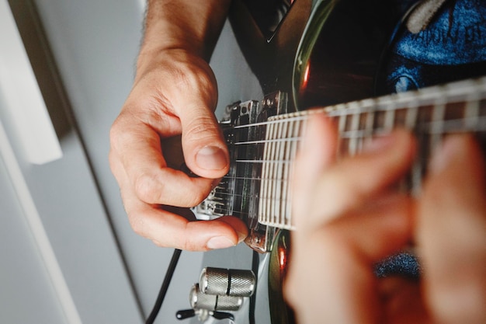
Actual length of the chrome knob at pixel column 227, row 282, please. Answer in cm. -> Roughly 2.4 centimetres.
